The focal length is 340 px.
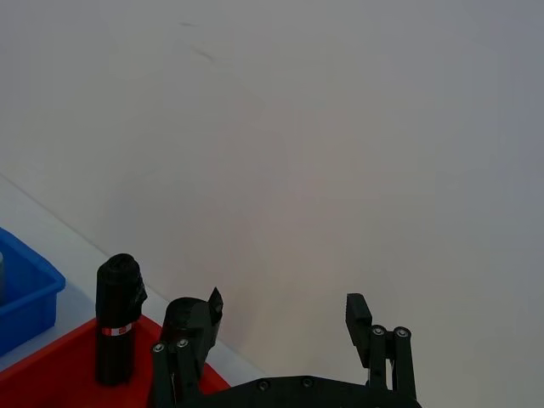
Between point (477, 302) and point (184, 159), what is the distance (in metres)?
0.34

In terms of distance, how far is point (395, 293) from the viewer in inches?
12.78

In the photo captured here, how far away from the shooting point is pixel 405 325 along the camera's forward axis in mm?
329

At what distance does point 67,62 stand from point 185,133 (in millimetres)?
228

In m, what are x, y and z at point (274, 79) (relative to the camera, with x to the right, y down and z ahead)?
(0.004, -0.122, 0.326)

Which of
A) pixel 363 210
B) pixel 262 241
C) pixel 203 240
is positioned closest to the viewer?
pixel 363 210

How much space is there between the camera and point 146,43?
1.285ft

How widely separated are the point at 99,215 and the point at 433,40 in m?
0.51

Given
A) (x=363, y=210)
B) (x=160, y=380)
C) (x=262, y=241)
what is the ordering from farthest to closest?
1. (x=262, y=241)
2. (x=363, y=210)
3. (x=160, y=380)

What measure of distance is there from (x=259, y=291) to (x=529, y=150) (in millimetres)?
302

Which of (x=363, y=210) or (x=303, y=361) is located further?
(x=303, y=361)

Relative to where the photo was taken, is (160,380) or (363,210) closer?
(160,380)

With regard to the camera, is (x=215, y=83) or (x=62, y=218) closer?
(x=215, y=83)

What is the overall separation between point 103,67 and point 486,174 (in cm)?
45.5

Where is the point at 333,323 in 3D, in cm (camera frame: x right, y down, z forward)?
(7.1, 13.2, 37.1)

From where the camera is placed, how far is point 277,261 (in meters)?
0.39

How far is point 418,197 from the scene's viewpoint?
290 millimetres

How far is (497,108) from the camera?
0.24 m

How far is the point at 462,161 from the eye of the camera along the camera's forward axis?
0.27 m

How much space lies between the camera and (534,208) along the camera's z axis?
0.25 meters

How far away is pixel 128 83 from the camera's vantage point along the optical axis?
42.3 cm

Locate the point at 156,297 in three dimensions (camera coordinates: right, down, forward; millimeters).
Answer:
(-170, 140, 503)

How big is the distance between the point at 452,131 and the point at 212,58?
24.5 cm
